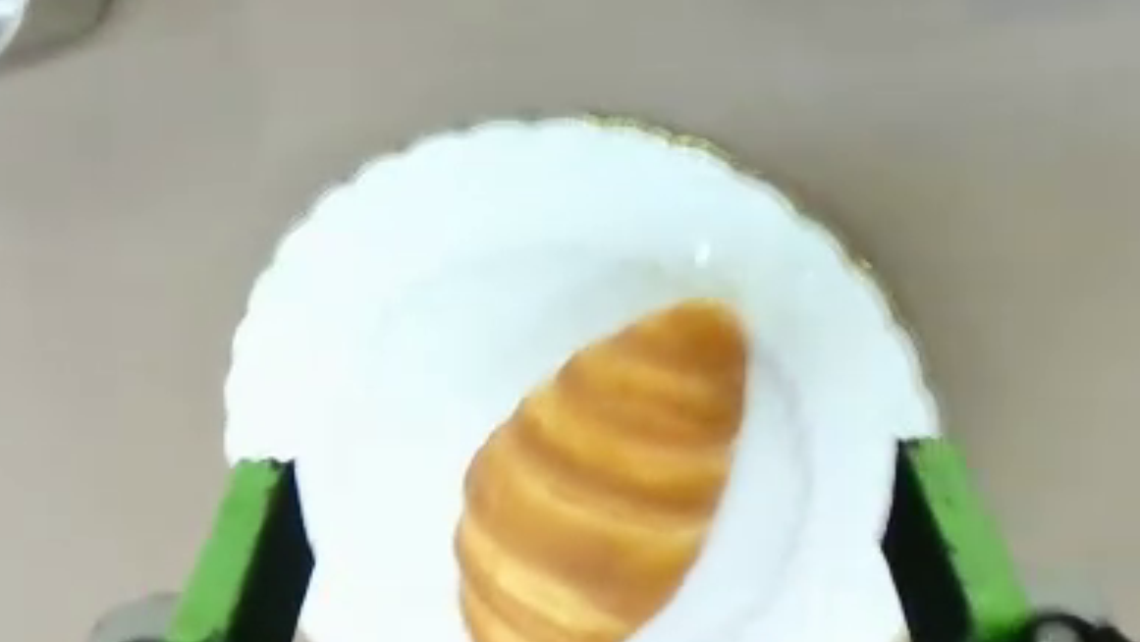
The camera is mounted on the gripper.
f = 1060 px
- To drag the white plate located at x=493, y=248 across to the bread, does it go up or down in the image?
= down
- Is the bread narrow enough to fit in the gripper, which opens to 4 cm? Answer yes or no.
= No.
